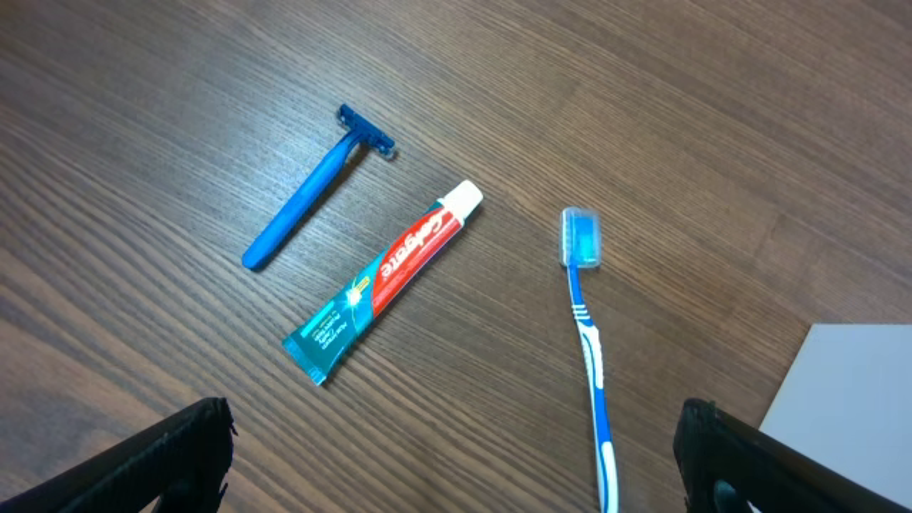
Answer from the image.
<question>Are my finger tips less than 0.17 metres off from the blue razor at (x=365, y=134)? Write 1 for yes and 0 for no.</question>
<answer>0</answer>
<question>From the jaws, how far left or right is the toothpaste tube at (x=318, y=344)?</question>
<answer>left 0.078 metres</answer>
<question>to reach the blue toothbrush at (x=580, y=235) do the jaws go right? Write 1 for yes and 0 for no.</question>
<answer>1</answer>
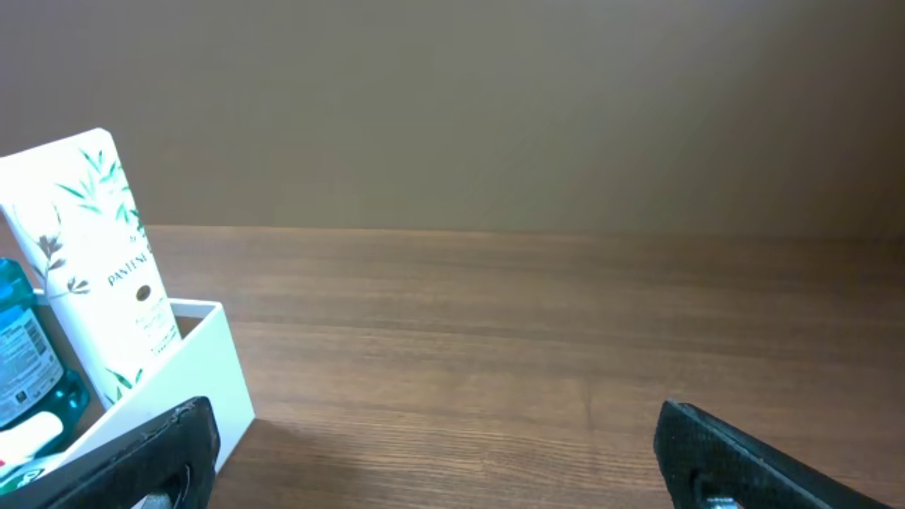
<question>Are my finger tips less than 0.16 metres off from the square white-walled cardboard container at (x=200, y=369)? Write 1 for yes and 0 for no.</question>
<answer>0</answer>
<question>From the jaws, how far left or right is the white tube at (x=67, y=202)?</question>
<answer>left 0.182 metres</answer>
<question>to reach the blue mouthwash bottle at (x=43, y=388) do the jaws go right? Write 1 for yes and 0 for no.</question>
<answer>0</answer>
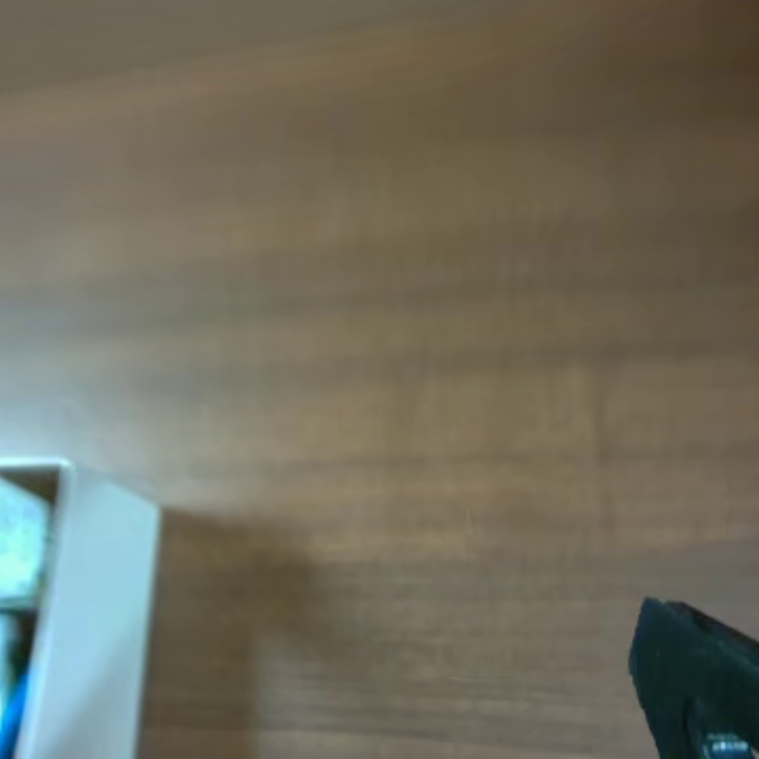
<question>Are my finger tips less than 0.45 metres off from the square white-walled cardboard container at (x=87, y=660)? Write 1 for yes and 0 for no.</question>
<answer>1</answer>
